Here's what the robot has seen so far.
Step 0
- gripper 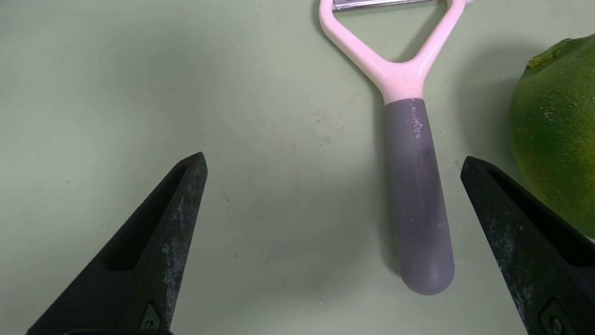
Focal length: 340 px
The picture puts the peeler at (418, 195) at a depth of 0.14 m.
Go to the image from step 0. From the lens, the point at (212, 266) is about 0.17 m away.
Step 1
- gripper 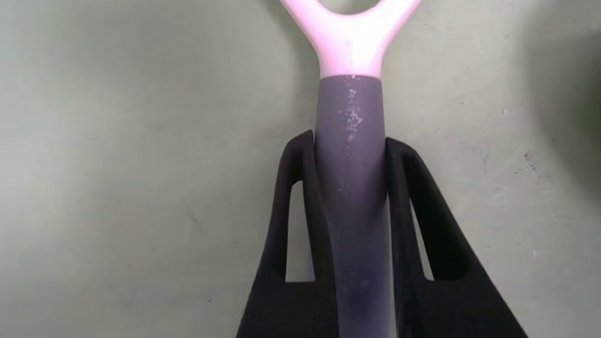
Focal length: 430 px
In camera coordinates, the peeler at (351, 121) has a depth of 0.12 m.
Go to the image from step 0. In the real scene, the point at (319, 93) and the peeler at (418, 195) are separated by 0.07 m, point to point.
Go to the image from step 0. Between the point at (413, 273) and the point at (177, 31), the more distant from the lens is the point at (177, 31).
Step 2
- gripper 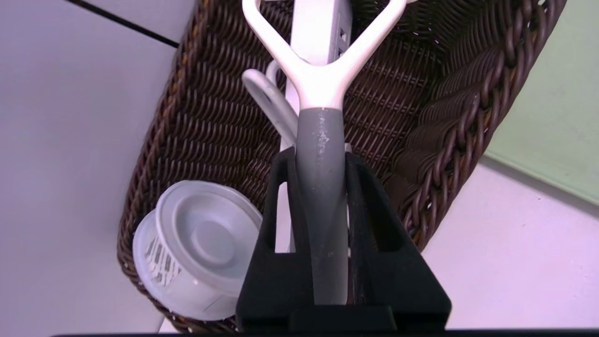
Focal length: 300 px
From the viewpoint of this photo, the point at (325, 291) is 0.12 m away.
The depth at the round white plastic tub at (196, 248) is 0.21 m.
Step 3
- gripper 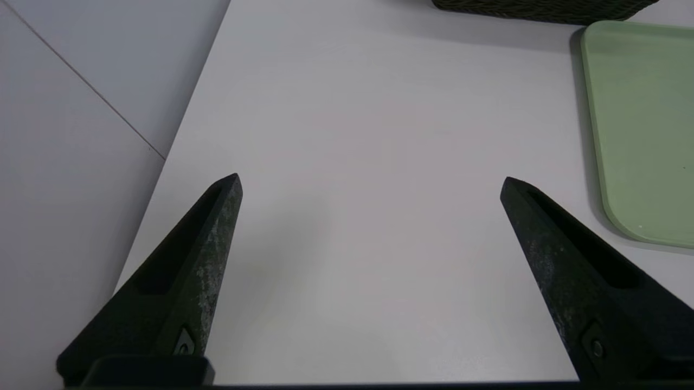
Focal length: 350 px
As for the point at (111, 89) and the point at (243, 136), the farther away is the point at (243, 136).
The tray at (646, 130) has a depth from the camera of 0.35 m.
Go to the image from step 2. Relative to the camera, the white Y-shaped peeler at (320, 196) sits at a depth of 0.12 m.
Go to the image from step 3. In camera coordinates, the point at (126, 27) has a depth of 0.29 m.
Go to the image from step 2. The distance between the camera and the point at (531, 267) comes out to 0.22 m.
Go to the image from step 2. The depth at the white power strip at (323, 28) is 0.20 m.
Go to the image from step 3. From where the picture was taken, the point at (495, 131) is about 0.36 m away.
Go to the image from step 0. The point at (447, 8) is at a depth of 0.16 m.
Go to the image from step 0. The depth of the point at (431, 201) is 0.14 m.
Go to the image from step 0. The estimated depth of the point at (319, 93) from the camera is 0.17 m.
